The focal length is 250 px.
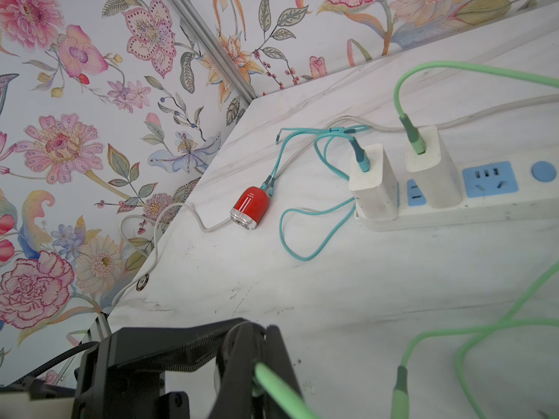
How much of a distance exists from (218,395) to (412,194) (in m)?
0.270

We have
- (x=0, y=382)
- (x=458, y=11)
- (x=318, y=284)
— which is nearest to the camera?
(x=318, y=284)

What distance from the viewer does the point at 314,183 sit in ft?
1.362

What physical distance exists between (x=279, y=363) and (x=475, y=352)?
0.212 metres

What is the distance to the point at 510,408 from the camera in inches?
7.34

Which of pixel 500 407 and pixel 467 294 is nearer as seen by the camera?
pixel 500 407

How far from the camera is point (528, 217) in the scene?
0.765ft

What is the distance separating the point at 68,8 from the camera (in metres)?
0.476

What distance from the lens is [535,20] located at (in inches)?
13.53

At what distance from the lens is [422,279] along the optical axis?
25.6 centimetres

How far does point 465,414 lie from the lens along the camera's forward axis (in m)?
0.195

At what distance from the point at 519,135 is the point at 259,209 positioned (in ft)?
1.086

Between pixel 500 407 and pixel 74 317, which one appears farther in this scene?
pixel 74 317

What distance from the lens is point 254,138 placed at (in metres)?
0.625

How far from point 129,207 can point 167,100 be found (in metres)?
0.287

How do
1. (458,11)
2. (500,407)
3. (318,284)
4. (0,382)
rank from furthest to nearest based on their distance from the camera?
(0,382)
(458,11)
(318,284)
(500,407)

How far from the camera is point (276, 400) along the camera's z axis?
64 millimetres

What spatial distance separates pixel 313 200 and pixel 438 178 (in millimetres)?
192

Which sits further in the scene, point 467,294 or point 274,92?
point 274,92

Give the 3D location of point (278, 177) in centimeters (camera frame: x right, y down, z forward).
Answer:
(-0.4, -5.9, 48.2)

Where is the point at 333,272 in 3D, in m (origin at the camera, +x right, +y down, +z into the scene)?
(0.064, 0.071, 0.311)

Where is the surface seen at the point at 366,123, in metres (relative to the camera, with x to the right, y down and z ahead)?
(0.139, -0.131, 0.411)

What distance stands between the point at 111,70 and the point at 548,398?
799 mm
